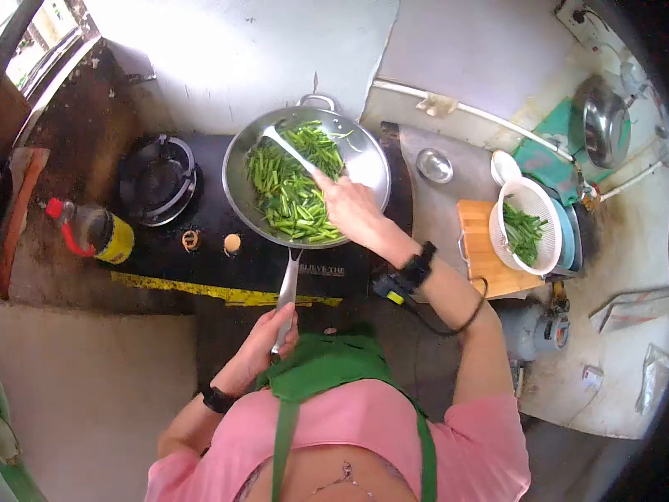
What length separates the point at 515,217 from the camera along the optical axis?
56.8cm

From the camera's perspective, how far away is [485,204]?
2.196ft

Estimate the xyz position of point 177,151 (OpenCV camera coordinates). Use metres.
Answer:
(-0.404, -0.265, 0.544)

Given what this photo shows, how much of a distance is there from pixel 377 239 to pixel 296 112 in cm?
40.5

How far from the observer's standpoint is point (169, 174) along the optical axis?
0.526 meters

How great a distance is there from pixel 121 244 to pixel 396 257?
0.557 m

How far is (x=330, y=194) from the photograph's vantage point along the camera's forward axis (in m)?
0.367

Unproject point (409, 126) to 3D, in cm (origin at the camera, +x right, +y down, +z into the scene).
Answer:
(24.3, -37.7, 70.4)

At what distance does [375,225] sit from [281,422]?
0.873ft

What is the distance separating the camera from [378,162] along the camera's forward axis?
542 millimetres

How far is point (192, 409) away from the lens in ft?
0.959

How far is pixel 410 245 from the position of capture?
0.337 meters

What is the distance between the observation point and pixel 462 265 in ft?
2.079

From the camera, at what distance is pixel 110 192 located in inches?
19.17

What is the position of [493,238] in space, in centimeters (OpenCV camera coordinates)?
(43.7, -3.1, 60.1)
